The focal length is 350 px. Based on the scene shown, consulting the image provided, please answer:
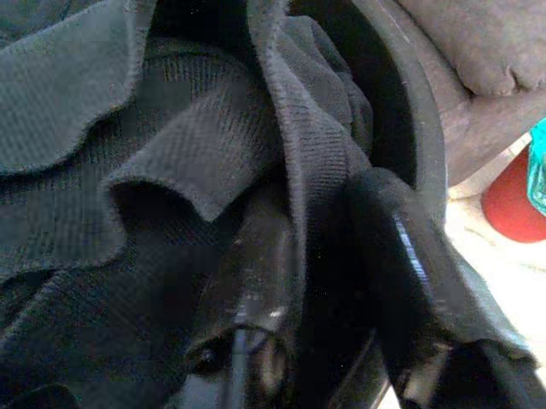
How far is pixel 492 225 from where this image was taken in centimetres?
93.0

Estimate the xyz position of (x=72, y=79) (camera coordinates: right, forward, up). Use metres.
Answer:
(-0.047, 0.081, 0.027)

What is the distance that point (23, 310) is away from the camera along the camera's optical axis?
75 mm

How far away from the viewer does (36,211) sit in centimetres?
7.7

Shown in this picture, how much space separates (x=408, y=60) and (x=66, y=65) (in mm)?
132

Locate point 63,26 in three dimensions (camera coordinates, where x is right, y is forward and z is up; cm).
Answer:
(-5.5, 9.0, 4.4)

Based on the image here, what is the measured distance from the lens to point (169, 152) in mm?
73

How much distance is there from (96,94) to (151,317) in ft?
0.176

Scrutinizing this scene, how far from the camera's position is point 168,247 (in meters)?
0.083

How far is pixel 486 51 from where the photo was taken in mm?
530

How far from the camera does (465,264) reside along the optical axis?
6.3cm

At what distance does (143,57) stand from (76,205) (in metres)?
0.037

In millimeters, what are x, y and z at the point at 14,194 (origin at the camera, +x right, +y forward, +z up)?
(-59, 78, 1)

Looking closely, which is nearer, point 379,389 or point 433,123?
point 379,389

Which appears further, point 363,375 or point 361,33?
point 361,33

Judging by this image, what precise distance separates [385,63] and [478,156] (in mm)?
713

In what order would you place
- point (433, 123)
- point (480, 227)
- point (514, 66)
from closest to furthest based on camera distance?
point (433, 123)
point (514, 66)
point (480, 227)

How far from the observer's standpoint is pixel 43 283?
7.6cm

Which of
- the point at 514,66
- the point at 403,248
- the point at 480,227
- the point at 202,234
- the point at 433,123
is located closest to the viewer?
the point at 403,248

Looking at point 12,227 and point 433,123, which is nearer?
point 12,227

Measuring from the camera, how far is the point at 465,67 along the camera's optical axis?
56.2cm

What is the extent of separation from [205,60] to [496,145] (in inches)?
31.71

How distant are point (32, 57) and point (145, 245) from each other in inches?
2.18
